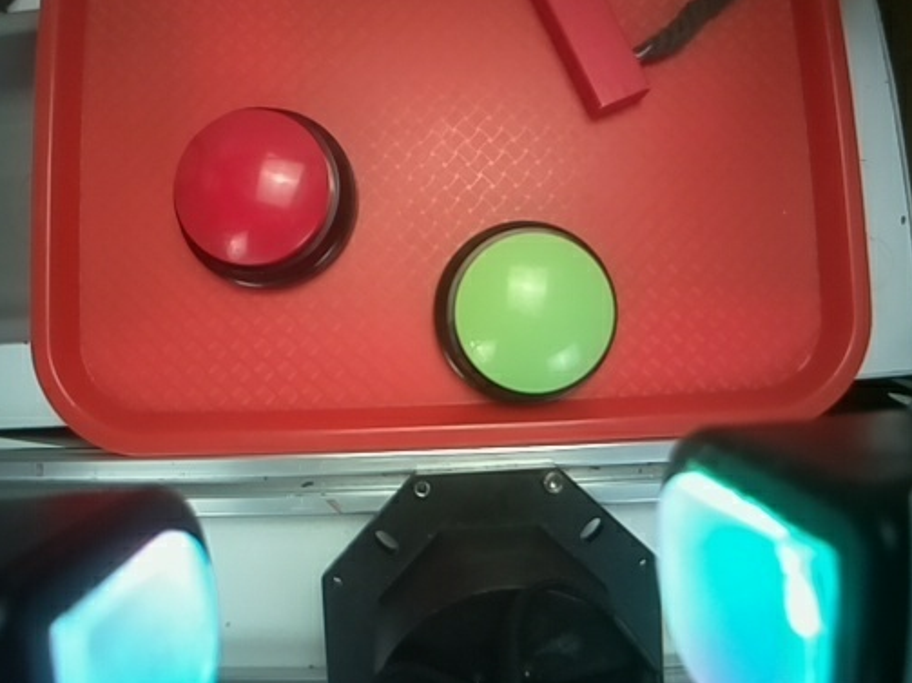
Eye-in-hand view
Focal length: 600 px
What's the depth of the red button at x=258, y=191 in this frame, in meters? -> 0.263
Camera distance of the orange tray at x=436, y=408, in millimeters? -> 293
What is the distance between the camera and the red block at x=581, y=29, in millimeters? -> 286
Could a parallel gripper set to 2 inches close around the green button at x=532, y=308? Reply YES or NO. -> NO.
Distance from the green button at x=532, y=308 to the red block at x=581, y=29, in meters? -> 0.141
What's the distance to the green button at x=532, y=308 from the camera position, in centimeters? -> 26.2
